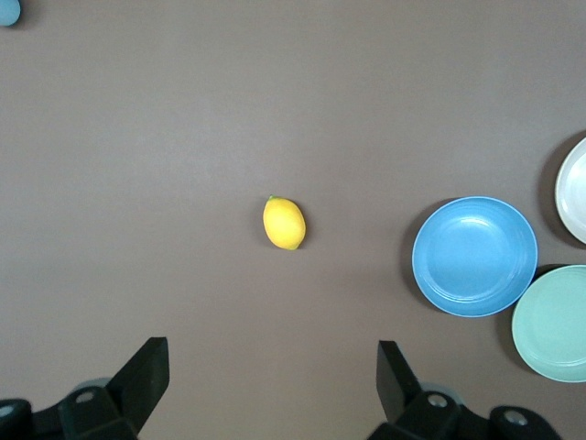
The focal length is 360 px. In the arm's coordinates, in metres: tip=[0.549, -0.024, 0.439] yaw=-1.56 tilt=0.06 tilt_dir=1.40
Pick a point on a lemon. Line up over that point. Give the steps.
Lemon: at (284, 220)
Spot straight below the gripper: (306, 240)
Offset right in the image: about -0.033 m
Offset up in the image: about 0.038 m
Image right, in the arm's axes = (cos(yaw), sin(yaw)) = (cos(-1.56), sin(-1.56)) = (0.011, -1.000)
Image up, in the arm's axes = (-sin(yaw), cos(yaw)) = (1.000, 0.011)
Move = offset right * image right + offset up * image up = -0.033 * (0.011, -1.000) + 0.038 * (1.000, 0.011) = (0.038, 0.033) m
Goal = tip + move = (0.549, -0.024) + (0.038, 0.033) = (0.587, 0.009) m
Length of the move = sqrt(0.038^2 + 0.033^2) = 0.050 m
Lined up before the move (within 0.02 m)? 0.050 >= 0.02, so no
